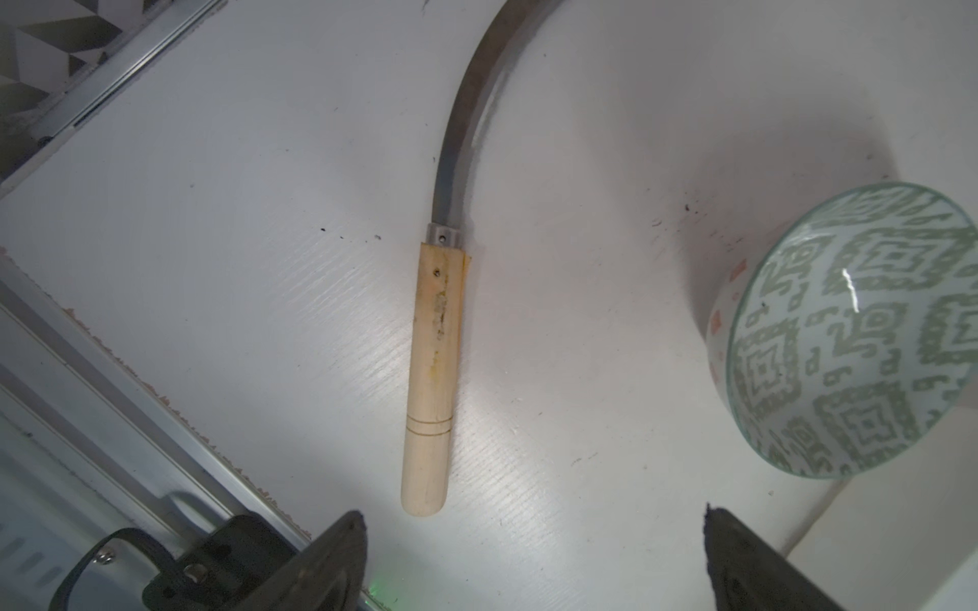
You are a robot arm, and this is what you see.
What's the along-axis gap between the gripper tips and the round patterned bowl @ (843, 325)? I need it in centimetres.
~9.7 cm.
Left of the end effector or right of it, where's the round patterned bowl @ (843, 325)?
Right.
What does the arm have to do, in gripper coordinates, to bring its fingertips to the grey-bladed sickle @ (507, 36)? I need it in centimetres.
Left by 0.3 cm, up by 12.7 cm and forward by 12.9 cm.
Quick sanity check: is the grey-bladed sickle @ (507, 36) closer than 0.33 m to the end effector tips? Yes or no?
Yes.
